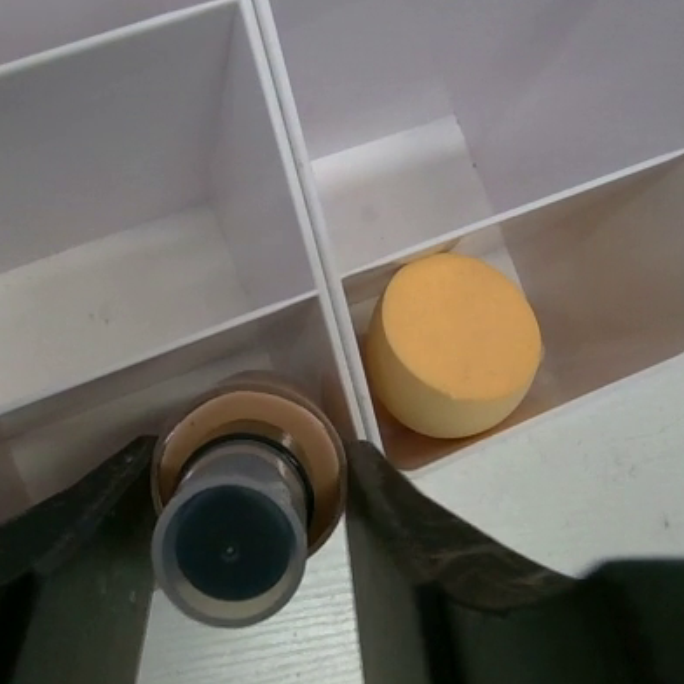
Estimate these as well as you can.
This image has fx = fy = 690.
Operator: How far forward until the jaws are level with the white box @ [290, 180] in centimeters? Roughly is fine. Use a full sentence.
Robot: The approach-axis offset between the TCP and the white box @ [290, 180] is 3 cm.
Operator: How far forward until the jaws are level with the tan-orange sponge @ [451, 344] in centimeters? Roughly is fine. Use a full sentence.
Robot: The approach-axis offset between the TCP and the tan-orange sponge @ [451, 344] is 2 cm.
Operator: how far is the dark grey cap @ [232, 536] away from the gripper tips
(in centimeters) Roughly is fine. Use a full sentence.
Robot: From the end effector fingertips to the dark grey cap @ [232, 536] it is 4 cm.
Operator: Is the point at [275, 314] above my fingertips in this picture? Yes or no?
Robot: Yes.
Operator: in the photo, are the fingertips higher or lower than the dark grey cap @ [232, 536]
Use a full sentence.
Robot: In the photo, the fingertips appear higher than the dark grey cap @ [232, 536].
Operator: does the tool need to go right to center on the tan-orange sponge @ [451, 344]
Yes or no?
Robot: yes
